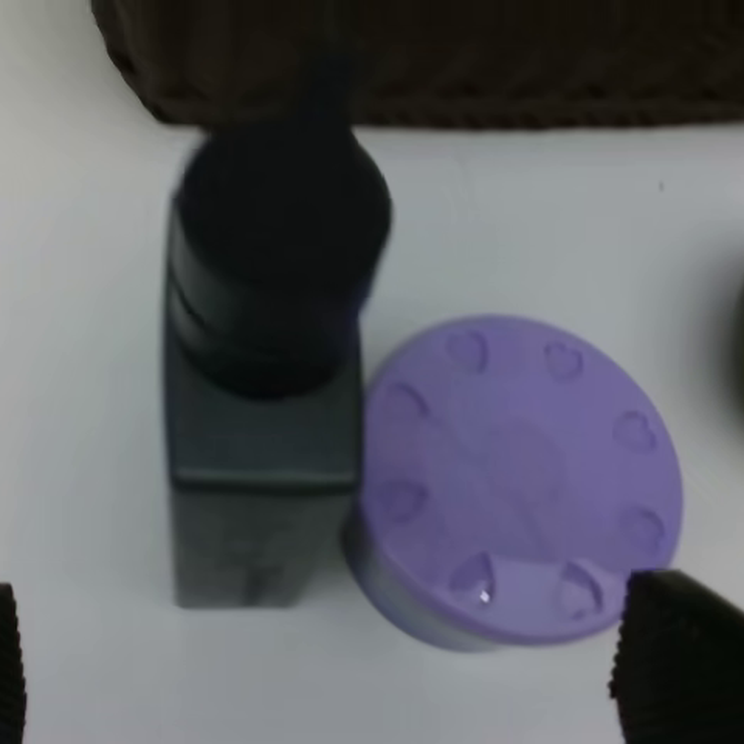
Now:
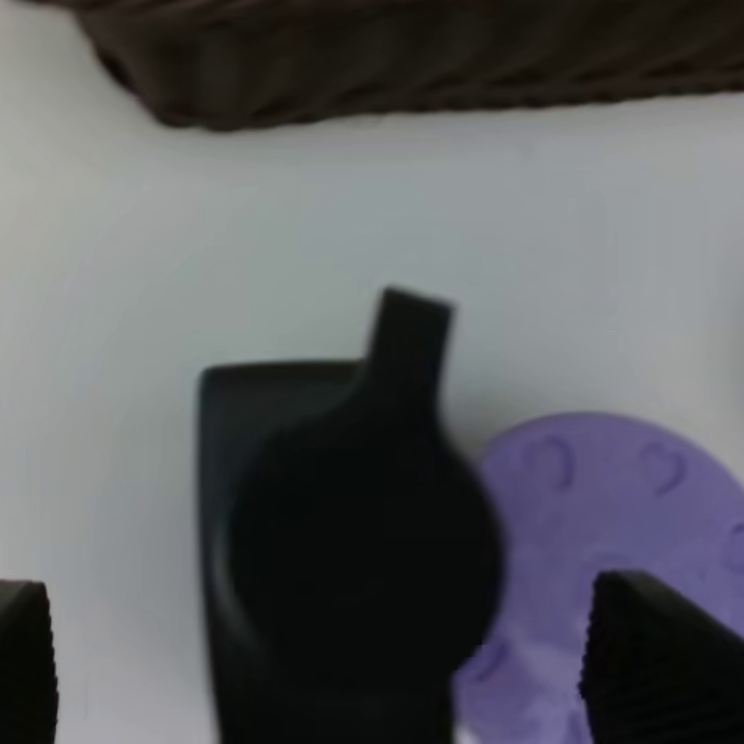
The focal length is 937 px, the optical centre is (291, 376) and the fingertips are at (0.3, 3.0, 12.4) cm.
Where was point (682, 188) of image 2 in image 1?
[601, 200]
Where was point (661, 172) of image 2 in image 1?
[583, 187]
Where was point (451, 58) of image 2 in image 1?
[395, 62]
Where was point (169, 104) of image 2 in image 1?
[163, 89]
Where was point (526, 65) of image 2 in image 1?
[462, 76]
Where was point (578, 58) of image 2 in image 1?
[507, 78]
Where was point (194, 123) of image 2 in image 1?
[181, 118]
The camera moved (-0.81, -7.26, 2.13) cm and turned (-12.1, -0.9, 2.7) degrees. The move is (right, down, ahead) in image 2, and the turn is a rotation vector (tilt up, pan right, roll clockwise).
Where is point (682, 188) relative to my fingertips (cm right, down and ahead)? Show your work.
Match in image 1: (601, 200)
Lens distortion: small
Without the rotation = (601, 200) rotated by (12.1, 0.9, -2.7) degrees = (625, -35)
Shift in y = -35 - 188 = -223 px
Pixels from centre = -35 - 376 = -411 px
Depth = (focal length * move down - pixels from centre * move ahead) / shift = (937 * (-7.26) - (-411) * 2.13) / (-223) = (-6802.62 - (-875.43)) / (-223) = -5927.19 / (-223) = 26.6 cm
Right of the camera ≈ 10.9 cm
Down from the camera ≈ -5.2 cm
From the fingertips = (right, down, depth) - fingertips = (10.9, -5.2, 26.6) - (0.3, 3.0, 12.4) = (10.6, -8.2, 14.2) cm
Between the fingers? no
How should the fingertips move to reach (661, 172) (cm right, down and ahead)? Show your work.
Match in image 1: (583, 187)
Lens distortion: small
Without the rotation = (583, 187) rotated by (12.1, 0.9, -2.7) degrees = (606, -49)
Shift in y = -49 - 172 = -221 px
Pixels from centre = -49 - 376 = -425 px
Depth = (focal length * move down - pixels from centre * move ahead) / shift = (937 * (-7.26) - (-425) * 2.13) / (-221) = (-6802.62 - (-905.25)) / (-221) = -5897.37 / (-221) = 26.7 cm
Right of the camera ≈ 10.4 cm
Down from the camera ≈ -5.7 cm
From the fingertips = (right, down, depth) - fingertips = (10.4, -5.7, 26.7) - (0.3, 3.0, 12.4) = (10.1, -8.7, 14.3) cm
Between the fingers? no
